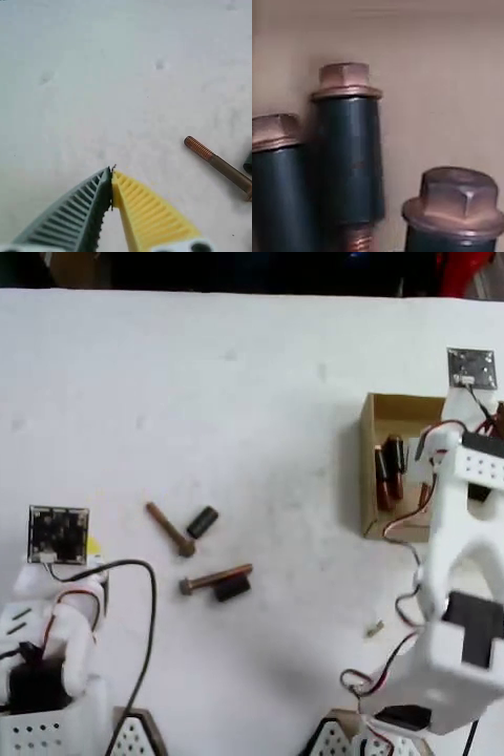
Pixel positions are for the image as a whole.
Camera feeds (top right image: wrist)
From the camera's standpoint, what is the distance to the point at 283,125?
171mm

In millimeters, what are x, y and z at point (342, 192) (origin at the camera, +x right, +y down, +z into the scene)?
(-10, 19, 167)

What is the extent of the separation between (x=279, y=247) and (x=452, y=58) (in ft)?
0.26

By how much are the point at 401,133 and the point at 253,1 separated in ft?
0.20

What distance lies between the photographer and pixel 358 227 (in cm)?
16.9

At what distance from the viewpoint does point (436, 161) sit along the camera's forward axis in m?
0.18

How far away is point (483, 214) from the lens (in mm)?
116

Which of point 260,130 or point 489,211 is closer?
point 489,211

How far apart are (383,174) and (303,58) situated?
0.146 feet

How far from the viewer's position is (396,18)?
0.19 metres

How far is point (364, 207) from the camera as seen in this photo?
0.547 ft

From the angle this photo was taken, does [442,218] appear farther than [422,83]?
No

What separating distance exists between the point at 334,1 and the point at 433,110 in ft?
0.15

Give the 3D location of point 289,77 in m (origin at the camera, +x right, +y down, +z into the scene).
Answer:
(-0.027, -0.015, 0.187)

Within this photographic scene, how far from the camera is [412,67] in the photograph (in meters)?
0.18

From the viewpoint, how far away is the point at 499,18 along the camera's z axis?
184 millimetres
